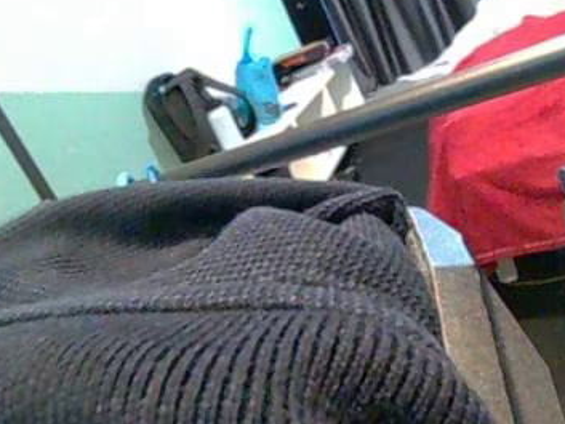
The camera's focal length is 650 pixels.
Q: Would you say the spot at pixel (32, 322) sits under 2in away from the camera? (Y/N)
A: N.
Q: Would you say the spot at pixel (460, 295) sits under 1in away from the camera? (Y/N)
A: N.
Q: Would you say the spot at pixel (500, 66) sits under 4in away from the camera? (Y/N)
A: N.
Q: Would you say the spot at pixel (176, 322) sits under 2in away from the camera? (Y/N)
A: N.
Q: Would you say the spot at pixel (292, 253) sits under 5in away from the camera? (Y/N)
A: Y.
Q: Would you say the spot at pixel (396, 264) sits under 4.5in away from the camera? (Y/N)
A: Y.
